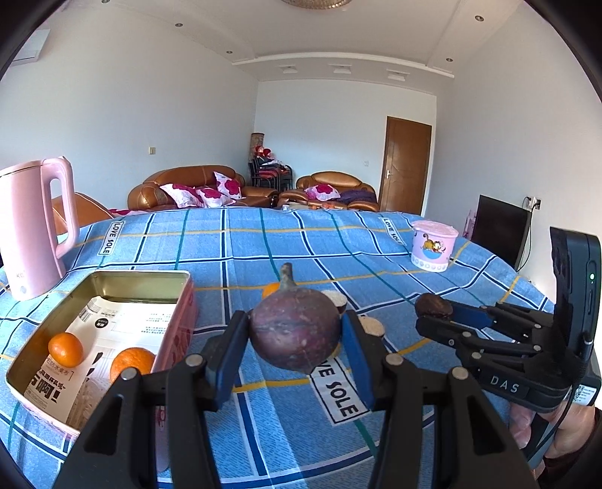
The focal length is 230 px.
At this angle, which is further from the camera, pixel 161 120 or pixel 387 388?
pixel 161 120

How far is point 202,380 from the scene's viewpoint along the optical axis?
6.9cm

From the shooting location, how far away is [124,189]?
1906 millimetres

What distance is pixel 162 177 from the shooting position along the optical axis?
2.183 meters

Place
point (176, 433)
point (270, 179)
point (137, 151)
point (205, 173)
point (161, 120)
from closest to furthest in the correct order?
point (176, 433) < point (137, 151) < point (161, 120) < point (205, 173) < point (270, 179)

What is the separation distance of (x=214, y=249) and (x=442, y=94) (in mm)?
4657

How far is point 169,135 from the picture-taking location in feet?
7.559

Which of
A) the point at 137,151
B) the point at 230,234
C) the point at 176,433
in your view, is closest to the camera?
the point at 176,433

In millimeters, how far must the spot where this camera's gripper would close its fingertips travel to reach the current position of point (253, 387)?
79

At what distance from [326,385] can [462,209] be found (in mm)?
3476

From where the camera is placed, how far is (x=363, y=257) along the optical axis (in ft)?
1.358

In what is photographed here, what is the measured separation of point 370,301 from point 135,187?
2.683m

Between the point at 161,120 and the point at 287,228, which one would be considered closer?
the point at 287,228

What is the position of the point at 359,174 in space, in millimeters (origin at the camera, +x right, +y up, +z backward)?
(1194, 1534, -3944)

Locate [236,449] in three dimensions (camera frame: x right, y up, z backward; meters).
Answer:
(-0.038, -0.125, -0.108)

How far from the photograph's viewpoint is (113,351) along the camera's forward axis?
0.522 ft

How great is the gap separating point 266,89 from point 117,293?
5004 millimetres

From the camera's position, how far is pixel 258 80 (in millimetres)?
3710

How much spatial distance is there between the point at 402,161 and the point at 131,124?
425.3cm

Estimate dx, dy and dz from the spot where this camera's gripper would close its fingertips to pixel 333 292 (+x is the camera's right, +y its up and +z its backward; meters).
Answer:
(0.045, -0.005, -0.126)

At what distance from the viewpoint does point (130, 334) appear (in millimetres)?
186

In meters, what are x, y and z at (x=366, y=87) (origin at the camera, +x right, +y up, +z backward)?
(1.360, 3.196, -3.315)

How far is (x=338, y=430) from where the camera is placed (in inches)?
5.00

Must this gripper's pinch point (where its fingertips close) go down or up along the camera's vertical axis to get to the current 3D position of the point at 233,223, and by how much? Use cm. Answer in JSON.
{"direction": "up", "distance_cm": 10.1}

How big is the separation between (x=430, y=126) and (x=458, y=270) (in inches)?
172.54

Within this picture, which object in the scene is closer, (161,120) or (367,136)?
(161,120)

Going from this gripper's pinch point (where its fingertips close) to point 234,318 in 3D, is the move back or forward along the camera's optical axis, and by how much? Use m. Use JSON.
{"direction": "back", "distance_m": 0.025}
